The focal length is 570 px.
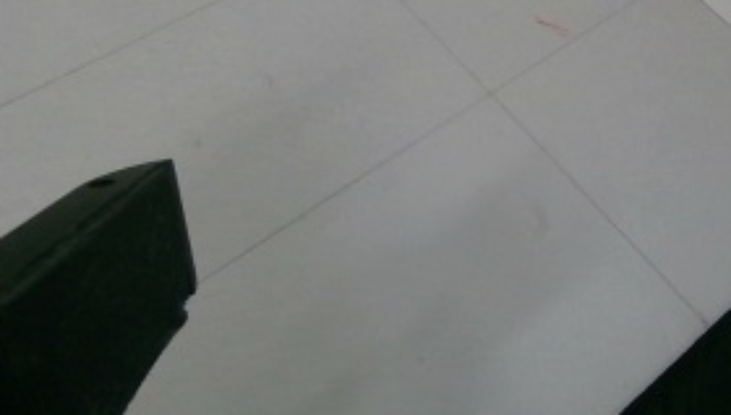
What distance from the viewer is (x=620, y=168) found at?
0.622 feet

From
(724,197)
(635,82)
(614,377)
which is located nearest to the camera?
(614,377)

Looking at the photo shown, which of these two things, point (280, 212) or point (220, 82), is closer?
point (280, 212)

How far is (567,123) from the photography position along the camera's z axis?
0.648 ft

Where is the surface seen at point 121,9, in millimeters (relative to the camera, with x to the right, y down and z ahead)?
(-88, -72, 222)

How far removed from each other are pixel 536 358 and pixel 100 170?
0.150m

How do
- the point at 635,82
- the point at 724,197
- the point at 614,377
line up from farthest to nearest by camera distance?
1. the point at 635,82
2. the point at 724,197
3. the point at 614,377

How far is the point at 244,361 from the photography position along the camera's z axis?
16.6 cm

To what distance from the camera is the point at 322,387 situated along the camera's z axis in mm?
162

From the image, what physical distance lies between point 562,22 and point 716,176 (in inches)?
3.24

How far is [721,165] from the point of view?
18.9cm

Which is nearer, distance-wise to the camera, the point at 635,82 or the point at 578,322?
the point at 578,322

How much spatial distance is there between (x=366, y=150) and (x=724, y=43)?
0.149 meters

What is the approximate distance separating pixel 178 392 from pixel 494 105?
0.452 feet

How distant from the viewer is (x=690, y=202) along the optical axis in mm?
183

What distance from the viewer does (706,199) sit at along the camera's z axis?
0.184m

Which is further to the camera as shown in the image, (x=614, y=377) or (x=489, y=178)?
(x=489, y=178)

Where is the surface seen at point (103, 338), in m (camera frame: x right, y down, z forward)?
(-0.032, 0.016, 0.072)

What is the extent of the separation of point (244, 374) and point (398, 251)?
0.058m

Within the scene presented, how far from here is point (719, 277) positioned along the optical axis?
0.172 metres

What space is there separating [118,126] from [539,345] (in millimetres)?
155

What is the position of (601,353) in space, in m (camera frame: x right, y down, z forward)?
(0.072, 0.044, 0.163)

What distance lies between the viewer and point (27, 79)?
0.209 meters
